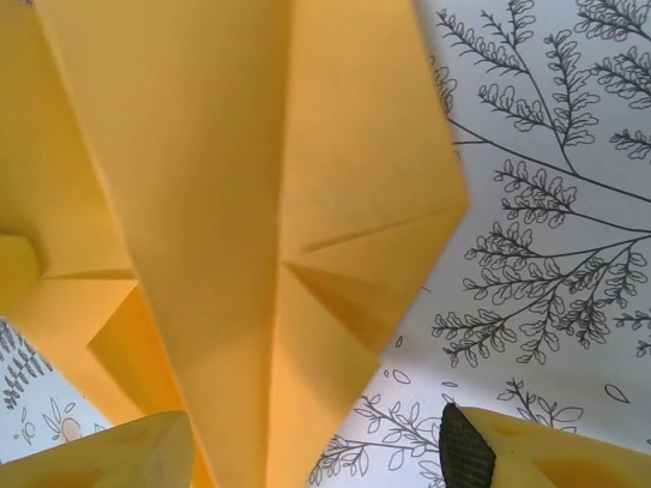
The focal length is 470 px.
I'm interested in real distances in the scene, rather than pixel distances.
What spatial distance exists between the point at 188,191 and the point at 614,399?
0.114 meters

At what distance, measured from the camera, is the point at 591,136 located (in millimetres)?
107

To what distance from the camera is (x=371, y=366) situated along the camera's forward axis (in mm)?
125

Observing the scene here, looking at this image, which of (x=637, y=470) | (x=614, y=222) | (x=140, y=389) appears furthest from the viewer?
(x=140, y=389)

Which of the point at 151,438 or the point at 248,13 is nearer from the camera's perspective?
the point at 151,438

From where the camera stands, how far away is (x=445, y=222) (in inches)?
4.68

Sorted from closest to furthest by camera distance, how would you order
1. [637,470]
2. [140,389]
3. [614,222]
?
[637,470] → [614,222] → [140,389]

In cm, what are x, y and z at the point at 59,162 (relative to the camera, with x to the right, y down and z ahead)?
(-8.2, -2.5, 14.2)

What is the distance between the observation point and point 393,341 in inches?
5.01

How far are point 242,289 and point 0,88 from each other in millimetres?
95

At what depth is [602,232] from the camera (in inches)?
4.24

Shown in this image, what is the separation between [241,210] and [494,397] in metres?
0.081

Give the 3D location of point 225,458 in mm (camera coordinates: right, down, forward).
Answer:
(-28, 60, 128)

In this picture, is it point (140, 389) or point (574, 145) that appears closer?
point (574, 145)

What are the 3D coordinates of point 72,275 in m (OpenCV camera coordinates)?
(-0.081, 0.010, 0.147)

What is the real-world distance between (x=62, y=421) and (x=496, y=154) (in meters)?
0.182

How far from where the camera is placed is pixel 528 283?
114 millimetres

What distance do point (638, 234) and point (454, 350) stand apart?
5.0 centimetres

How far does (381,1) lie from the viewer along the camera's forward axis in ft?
0.384

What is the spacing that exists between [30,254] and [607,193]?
160 millimetres

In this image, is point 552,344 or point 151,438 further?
point 552,344

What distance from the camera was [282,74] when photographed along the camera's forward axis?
0.402 ft

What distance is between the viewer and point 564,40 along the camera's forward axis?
0.108 metres
